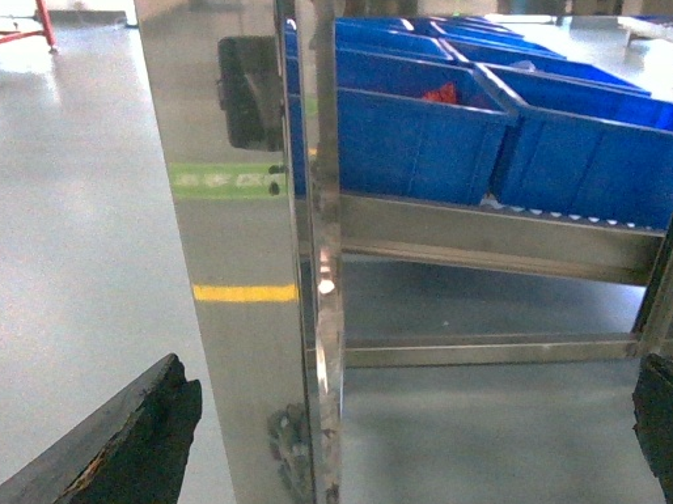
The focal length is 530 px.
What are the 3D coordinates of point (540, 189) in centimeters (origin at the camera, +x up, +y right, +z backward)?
(10.7, 34.3, -87.3)

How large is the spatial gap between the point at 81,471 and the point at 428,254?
829mm

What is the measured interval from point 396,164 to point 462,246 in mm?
176

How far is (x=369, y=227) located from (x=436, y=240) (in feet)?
0.369

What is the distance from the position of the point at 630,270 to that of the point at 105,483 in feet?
3.208

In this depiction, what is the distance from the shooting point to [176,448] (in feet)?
0.304

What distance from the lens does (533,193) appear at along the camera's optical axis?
2.881ft

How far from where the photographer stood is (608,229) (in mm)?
843

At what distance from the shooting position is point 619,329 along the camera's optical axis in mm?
1056

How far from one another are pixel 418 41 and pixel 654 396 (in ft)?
4.815

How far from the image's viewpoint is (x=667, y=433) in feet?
0.284

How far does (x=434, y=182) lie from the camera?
86.2 cm

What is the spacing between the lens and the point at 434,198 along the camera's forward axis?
87.8cm

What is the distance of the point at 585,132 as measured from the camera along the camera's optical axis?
0.816 meters

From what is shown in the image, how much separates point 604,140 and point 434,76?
38.7 centimetres

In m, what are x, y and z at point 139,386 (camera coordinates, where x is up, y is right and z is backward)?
(-0.022, -0.032, -0.087)

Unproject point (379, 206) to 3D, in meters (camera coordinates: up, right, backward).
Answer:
(0.073, 0.067, -0.830)

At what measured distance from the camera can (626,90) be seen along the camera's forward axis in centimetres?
113.1
